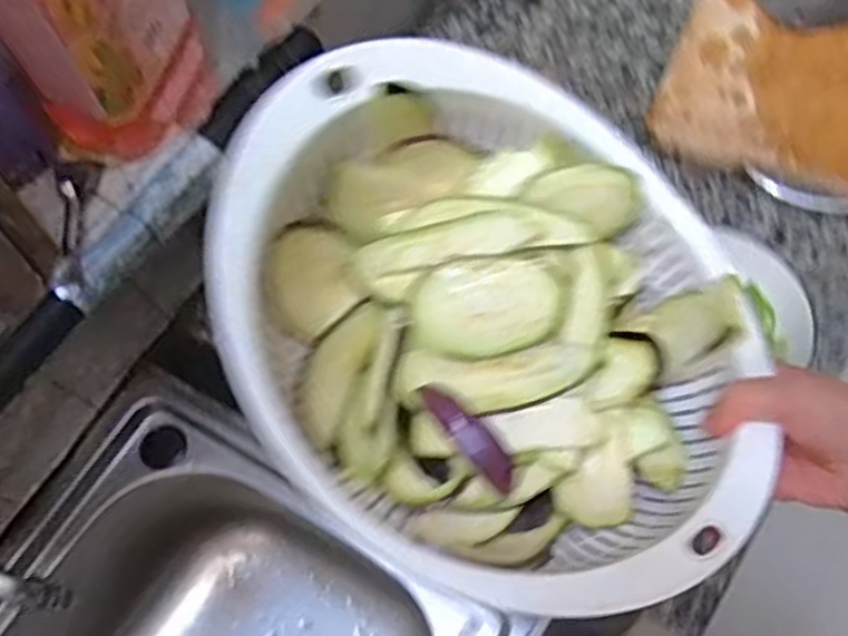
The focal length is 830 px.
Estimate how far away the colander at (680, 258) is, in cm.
39.8
